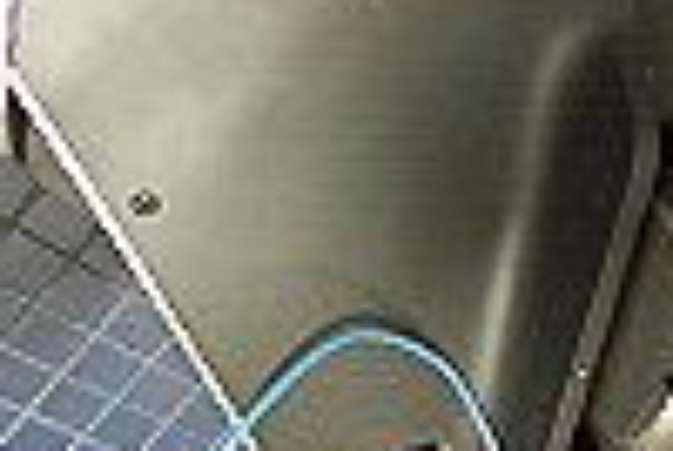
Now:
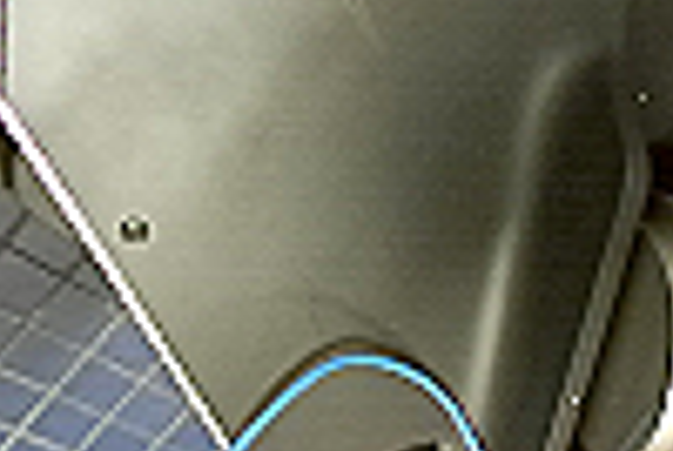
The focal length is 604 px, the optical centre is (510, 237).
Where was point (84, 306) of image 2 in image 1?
[90, 286]
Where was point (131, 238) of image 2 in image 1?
[143, 212]
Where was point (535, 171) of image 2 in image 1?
[544, 148]
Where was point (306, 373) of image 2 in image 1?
[318, 346]
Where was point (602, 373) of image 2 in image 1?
[611, 349]
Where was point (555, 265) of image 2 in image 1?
[564, 242]
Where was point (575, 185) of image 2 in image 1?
[585, 161]
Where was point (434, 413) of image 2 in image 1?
[441, 389]
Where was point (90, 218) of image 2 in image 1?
[104, 193]
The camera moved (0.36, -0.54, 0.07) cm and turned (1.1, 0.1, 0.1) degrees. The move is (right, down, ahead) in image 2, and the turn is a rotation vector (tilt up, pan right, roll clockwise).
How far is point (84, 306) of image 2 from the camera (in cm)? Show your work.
Same point in image 1: (90, 286)
Lens distortion: small
Corrected for the turn = (90, 286) rotated by (-1.1, -0.1, -0.1) degrees = (88, 298)
Disparity in y = 298 - 306 = -8 px, too small to triangulate
Depth by eye ≈ 52.8 cm
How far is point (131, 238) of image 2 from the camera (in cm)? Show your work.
Same point in image 1: (143, 212)
Lens distortion: small
Corrected for the turn = (143, 212) rotated by (-1.1, -0.1, -0.1) degrees = (142, 224)
Disparity in y = 224 - 238 = -14 px
Pixels from centre = 224 - 237 = -13 px
Depth = (focal length · move down - pixels from centre · move ahead) / disparity = (604 · (-0.54) - (-13) · 0.07) / (-14) = (-326.16 - (-0.91)) / (-14) = -325.25 / (-14) = 23.2 cm
